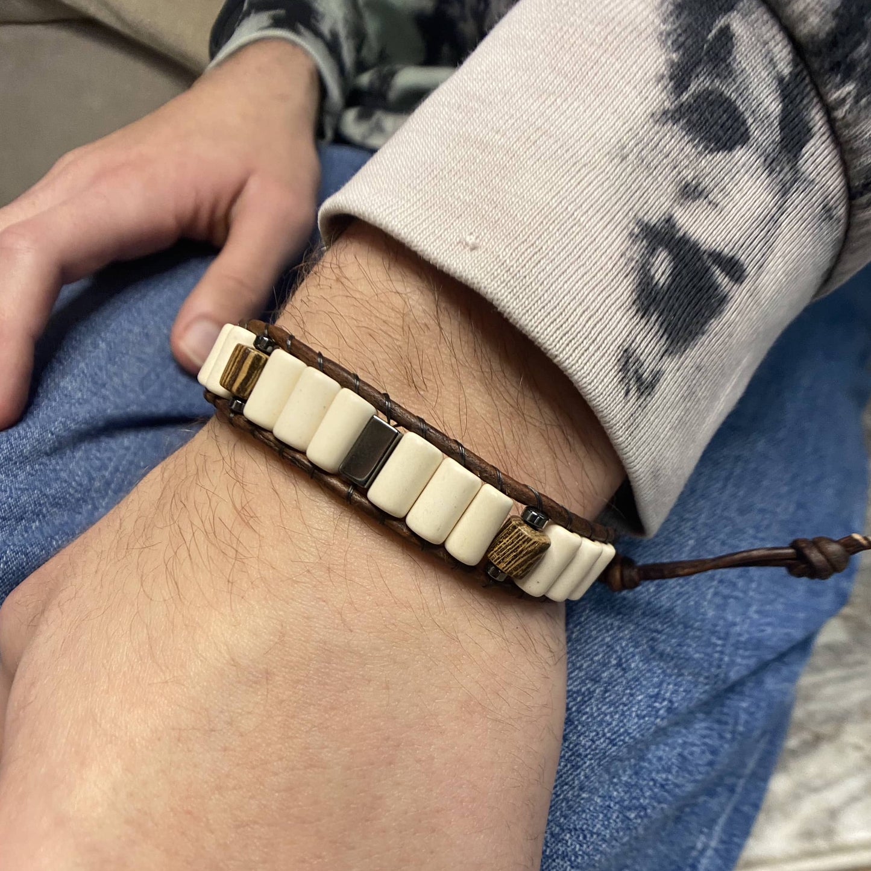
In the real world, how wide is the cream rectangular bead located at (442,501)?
0.7 cm
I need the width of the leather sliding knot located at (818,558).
0.8 cm
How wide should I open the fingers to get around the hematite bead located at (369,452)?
0.6 cm
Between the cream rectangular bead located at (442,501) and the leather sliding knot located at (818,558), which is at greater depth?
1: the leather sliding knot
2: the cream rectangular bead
1: the leather sliding knot
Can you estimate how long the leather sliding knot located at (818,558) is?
1.2 cm
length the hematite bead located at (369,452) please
1.1 cm
